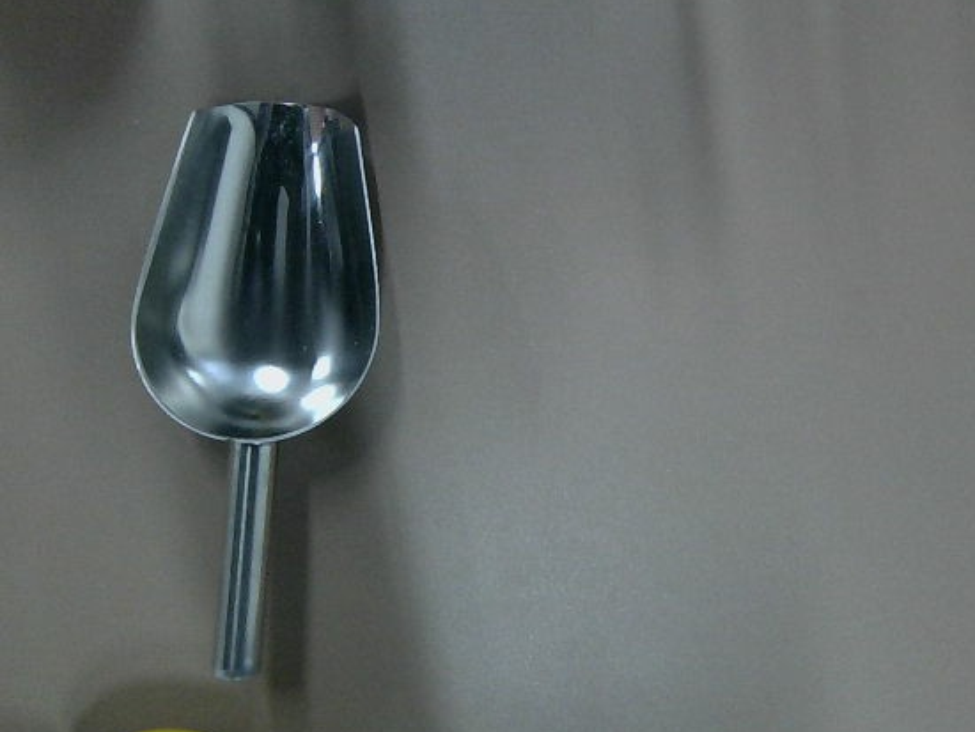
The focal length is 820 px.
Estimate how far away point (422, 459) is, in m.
0.38
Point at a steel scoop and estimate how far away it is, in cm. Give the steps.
Location: (257, 288)
Edge pixels: (256, 103), (256, 670)
Apparent size = 670 - 103 = 567 px
Physical size ~ 23.5 cm
Depth = focal length * physical size / apparent size = 820 * 23.5 / 567 = 34.0 cm
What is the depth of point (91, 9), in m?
0.35
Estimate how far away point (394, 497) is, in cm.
38.0
